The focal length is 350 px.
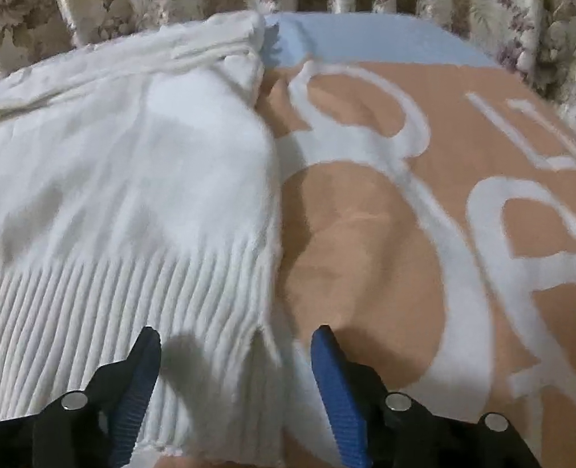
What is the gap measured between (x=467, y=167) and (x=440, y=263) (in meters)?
0.085

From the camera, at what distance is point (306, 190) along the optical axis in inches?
7.24

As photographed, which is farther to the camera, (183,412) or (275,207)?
(275,207)

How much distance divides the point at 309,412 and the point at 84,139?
233 millimetres

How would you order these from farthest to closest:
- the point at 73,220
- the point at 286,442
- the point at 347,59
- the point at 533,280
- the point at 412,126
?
the point at 347,59 → the point at 412,126 → the point at 73,220 → the point at 533,280 → the point at 286,442

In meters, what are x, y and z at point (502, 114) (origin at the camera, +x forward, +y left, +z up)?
(0.250, -0.188, 0.102)

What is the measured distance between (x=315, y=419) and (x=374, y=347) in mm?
35

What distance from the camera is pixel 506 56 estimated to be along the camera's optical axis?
54.9cm

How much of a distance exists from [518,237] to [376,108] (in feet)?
0.456

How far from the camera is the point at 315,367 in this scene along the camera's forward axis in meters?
0.112

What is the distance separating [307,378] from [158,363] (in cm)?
5.2

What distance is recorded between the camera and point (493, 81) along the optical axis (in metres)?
0.298

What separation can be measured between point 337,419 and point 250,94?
22.5 centimetres

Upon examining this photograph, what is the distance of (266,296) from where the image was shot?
135 millimetres

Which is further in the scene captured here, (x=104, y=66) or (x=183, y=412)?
(x=104, y=66)

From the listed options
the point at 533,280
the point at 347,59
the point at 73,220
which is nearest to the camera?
the point at 533,280

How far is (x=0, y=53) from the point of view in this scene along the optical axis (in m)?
0.510

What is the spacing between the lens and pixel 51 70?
36.6 cm

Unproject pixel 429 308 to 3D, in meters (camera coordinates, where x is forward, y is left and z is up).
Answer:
(0.134, -0.059, -0.029)

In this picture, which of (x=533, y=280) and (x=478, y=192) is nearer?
(x=533, y=280)

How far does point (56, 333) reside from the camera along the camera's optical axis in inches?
4.70

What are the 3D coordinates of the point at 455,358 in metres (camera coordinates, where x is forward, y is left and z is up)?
(0.119, -0.066, -0.046)

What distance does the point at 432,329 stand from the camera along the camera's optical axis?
12.7 centimetres
